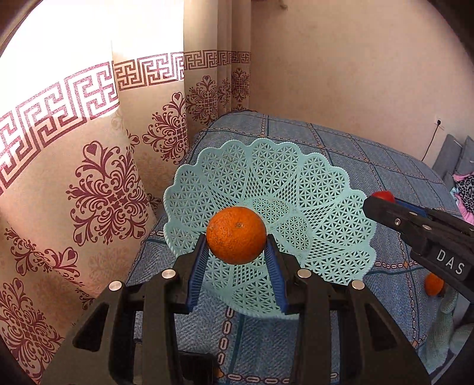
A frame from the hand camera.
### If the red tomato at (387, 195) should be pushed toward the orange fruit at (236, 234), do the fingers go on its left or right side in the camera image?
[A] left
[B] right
B

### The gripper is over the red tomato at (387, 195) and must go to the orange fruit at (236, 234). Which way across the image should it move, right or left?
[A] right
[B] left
B

